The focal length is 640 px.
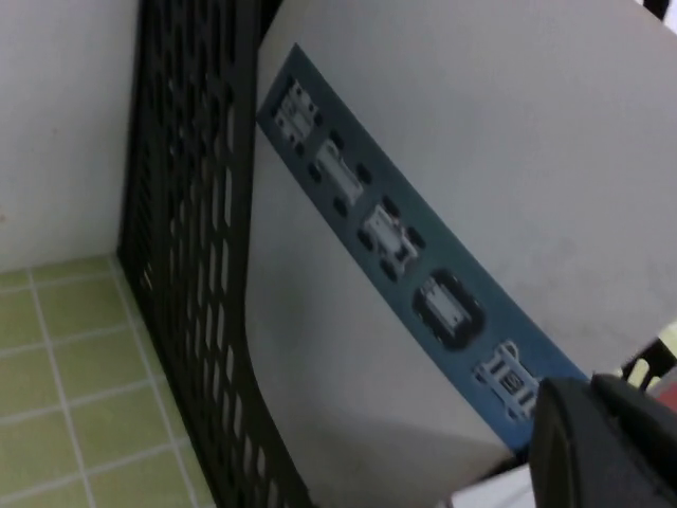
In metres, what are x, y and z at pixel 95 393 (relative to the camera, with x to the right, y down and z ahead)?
(-0.154, 0.083, 0.406)

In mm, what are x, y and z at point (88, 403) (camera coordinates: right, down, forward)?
(-156, 88, 400)

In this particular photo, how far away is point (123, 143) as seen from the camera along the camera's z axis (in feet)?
1.359

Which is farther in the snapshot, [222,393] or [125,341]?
[125,341]

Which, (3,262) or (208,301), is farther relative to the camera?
(3,262)

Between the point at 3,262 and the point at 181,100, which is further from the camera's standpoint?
the point at 3,262

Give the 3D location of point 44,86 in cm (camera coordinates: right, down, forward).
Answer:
(-16.5, -9.7, 36.2)

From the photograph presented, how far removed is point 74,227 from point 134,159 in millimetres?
86

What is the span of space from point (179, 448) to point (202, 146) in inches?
7.77

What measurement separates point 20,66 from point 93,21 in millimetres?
46

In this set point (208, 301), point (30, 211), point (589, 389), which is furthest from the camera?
point (30, 211)

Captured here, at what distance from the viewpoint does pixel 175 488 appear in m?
0.379

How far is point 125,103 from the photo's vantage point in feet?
1.291

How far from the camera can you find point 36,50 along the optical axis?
0.345 meters

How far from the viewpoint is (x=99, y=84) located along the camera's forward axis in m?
0.376

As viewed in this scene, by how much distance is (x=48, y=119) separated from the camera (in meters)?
0.378

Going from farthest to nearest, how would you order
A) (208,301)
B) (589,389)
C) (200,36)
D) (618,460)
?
1. (208,301)
2. (200,36)
3. (589,389)
4. (618,460)

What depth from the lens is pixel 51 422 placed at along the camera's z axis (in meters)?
0.385

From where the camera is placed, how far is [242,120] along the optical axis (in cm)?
25.3

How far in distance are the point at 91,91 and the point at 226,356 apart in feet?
0.582

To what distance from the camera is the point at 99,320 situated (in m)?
0.444

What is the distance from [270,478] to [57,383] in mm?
172

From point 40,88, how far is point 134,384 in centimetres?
18.8
